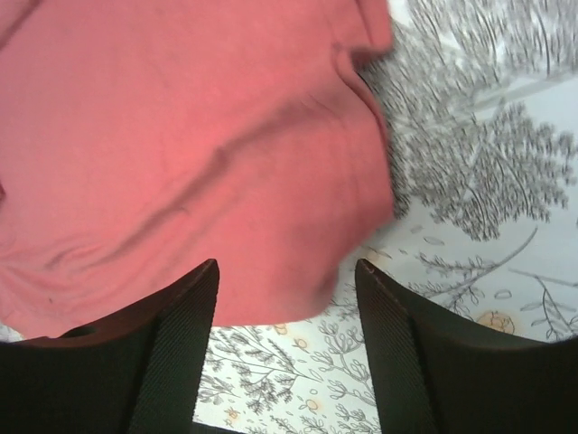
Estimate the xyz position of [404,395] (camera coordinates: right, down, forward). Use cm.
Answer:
(2.9, 4.3, 8.7)

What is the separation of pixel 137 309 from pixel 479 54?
14.7 cm

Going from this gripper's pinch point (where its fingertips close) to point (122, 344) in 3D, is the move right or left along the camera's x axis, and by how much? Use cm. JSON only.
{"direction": "left", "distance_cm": 3.0}

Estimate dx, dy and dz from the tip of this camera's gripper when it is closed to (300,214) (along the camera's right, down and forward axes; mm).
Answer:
(7, -23, 48)

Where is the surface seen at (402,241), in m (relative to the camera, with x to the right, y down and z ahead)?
(0.056, 0.010, 0.177)

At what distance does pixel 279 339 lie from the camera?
24.7cm

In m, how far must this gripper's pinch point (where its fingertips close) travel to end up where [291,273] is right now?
0.067

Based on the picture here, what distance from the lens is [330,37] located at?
155mm

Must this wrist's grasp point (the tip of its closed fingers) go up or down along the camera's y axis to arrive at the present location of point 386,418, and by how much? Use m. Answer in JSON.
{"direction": "down", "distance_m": 0.038}

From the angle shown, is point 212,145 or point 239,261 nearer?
point 212,145

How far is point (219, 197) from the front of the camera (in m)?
0.222

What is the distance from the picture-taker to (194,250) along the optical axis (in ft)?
0.829

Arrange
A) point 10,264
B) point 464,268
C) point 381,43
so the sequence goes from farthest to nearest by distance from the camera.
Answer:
point 10,264
point 464,268
point 381,43

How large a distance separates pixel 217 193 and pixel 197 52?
0.080m

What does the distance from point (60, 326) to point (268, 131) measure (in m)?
0.402

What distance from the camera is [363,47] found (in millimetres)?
150

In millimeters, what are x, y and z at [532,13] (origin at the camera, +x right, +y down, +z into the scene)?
(85, -72, 122)

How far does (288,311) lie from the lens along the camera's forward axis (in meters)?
0.229

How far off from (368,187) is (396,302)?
0.083 meters

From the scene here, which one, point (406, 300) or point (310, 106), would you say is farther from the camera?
point (310, 106)

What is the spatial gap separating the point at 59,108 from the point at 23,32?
5.7 cm

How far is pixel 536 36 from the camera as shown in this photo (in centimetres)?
12.4

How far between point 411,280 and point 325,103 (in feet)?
0.322

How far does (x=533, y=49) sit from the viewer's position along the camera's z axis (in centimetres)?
12.6

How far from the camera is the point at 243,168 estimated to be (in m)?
0.204

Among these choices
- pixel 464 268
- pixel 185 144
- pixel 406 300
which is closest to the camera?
pixel 406 300

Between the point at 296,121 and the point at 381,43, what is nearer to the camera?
the point at 381,43
